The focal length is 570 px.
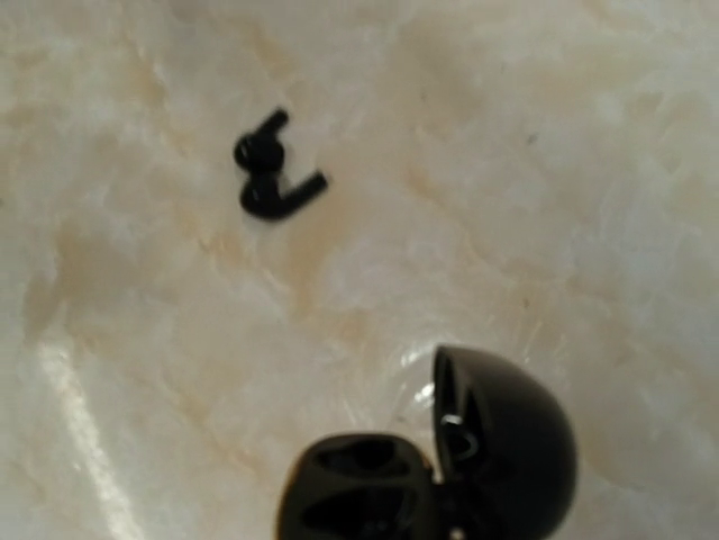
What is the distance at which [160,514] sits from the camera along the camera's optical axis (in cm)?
16.2

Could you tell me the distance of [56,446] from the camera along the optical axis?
0.171m

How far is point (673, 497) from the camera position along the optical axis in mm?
155

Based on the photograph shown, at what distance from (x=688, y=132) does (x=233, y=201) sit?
180mm

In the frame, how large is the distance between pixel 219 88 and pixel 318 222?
0.254 feet

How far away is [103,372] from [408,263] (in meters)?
0.108

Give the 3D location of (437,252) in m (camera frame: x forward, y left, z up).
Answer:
(0.192, -0.028, 0.006)

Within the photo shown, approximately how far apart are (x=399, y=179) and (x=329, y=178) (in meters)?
0.025

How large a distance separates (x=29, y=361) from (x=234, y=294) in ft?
0.254

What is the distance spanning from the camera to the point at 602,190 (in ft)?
0.648

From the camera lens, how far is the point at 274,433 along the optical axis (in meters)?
0.171

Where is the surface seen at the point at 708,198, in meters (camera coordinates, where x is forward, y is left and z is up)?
(0.194, -0.133, 0.027)

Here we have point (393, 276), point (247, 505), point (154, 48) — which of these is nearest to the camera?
point (247, 505)

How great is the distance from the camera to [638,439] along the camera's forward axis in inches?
6.40

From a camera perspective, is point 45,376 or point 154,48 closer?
point 45,376

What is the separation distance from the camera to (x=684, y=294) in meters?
0.180

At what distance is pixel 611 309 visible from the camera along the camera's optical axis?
0.180 metres

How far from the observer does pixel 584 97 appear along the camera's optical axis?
21.5cm

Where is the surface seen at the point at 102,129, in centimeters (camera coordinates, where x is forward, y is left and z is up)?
(22.2, 10.4, 5.8)

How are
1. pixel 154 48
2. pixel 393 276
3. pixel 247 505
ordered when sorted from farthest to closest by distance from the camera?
pixel 154 48
pixel 393 276
pixel 247 505

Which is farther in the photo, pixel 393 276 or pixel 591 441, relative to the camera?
pixel 393 276

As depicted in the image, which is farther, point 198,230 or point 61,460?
point 198,230

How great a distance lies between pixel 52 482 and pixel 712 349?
8.73 inches
